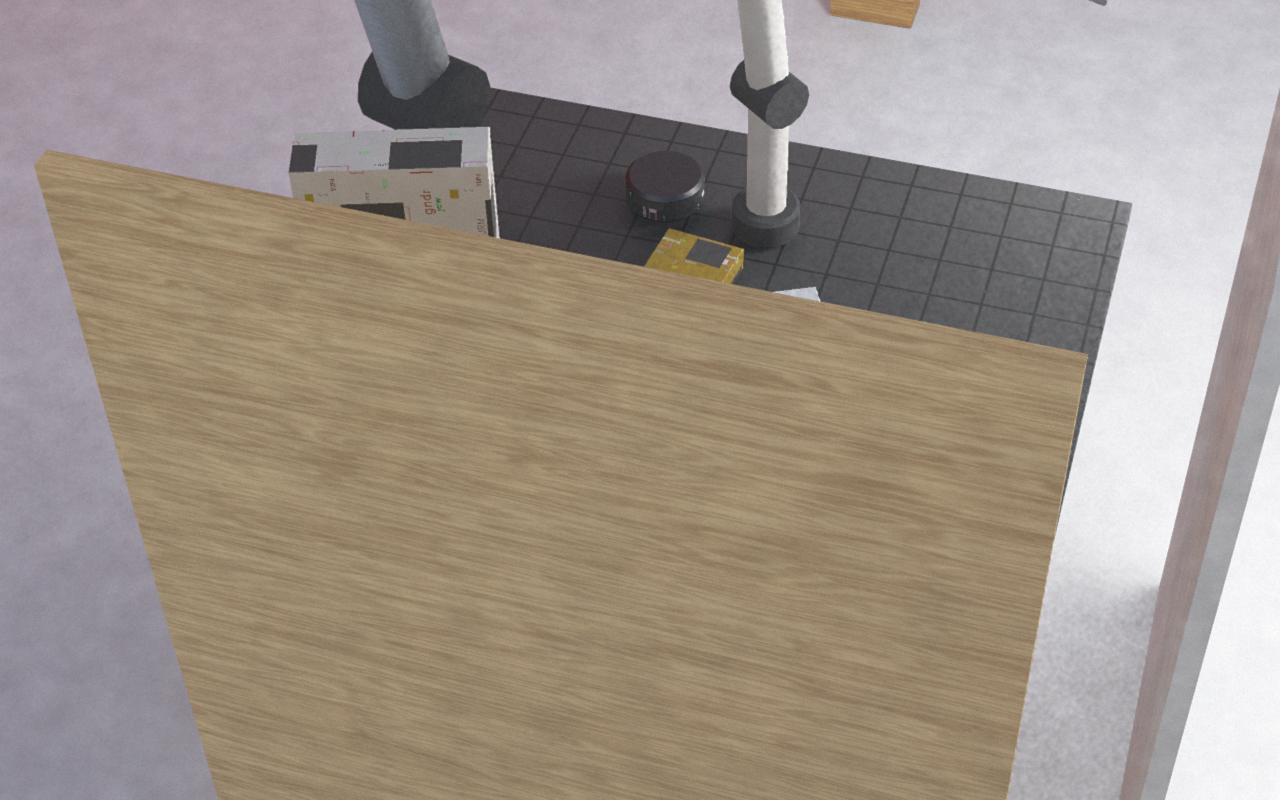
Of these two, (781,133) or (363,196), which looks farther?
(781,133)

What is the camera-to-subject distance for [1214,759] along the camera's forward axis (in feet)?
8.328

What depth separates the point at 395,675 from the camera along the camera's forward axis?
1976 millimetres

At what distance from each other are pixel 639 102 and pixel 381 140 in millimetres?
1542

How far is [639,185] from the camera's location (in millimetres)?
2281

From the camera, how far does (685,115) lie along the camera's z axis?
340.4cm

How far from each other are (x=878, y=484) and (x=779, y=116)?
0.645 meters

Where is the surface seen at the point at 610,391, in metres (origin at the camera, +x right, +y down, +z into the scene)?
(-0.022, -0.006, 1.610)

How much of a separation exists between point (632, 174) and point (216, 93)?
1.381 metres

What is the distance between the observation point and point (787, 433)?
5.194 feet

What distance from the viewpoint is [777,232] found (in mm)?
2241

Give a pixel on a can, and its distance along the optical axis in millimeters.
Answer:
(665, 186), 2279 millimeters

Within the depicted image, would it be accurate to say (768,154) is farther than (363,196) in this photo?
Yes

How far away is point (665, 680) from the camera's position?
72.88 inches

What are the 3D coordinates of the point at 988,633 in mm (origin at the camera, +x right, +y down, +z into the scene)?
(272, 182, 1674)

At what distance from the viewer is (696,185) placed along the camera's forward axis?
2280 mm

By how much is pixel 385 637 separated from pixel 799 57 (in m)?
1.815

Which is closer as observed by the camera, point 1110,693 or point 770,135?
point 770,135
